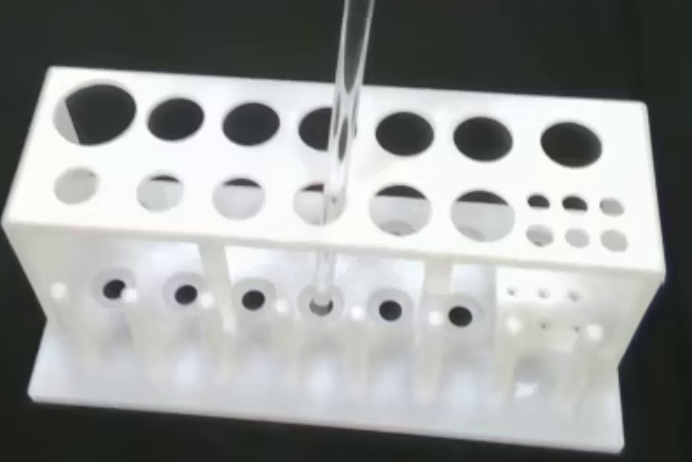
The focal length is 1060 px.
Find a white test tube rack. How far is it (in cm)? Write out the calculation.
Location: (497, 245)
Edges: (9, 238), (662, 279)
Span in pixels = √((662 − 9)² + (279 − 238)²) = 654 px
Real span ≈ 22.5 cm
Distance from the camera = focal length × real span / span in pixels = 1060 × 22.5 / 654 = 36.5 cm
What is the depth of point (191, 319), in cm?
43.5
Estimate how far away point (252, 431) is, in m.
0.414
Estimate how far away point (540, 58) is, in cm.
52.2
